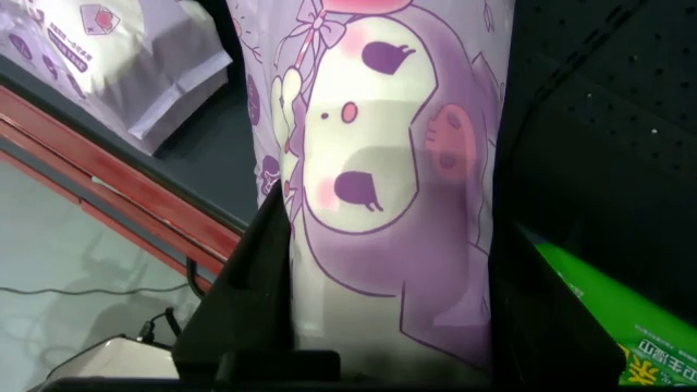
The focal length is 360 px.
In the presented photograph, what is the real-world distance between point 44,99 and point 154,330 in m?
0.846

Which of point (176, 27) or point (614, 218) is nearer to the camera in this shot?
point (176, 27)

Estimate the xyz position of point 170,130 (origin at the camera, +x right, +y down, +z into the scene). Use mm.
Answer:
(-142, -53, 287)

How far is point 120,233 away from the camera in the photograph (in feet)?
3.605

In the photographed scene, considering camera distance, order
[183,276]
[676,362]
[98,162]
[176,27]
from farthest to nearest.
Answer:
1. [183,276]
2. [98,162]
3. [176,27]
4. [676,362]

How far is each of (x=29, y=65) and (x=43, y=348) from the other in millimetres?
1085

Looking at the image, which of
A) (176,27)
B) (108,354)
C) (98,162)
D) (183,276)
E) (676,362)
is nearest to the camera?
(676,362)

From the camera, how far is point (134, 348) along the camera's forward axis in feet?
2.736

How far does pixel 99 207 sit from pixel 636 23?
1.247 m

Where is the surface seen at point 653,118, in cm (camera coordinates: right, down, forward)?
(28.5, -7.4, 33.6)

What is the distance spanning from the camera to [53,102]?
32.2cm

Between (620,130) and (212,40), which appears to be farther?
(620,130)

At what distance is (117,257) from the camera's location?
3.670ft

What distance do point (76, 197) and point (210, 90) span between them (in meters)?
1.001

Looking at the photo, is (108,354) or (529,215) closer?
(529,215)

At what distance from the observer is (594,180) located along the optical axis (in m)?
0.357

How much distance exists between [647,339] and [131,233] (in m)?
1.193

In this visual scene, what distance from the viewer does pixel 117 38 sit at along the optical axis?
0.225 metres

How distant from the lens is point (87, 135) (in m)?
0.318

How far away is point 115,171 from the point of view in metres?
0.315

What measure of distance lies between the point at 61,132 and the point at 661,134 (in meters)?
0.557

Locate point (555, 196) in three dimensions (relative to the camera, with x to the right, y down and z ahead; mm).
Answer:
(201, 0, 349)

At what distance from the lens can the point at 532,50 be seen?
1.141 feet
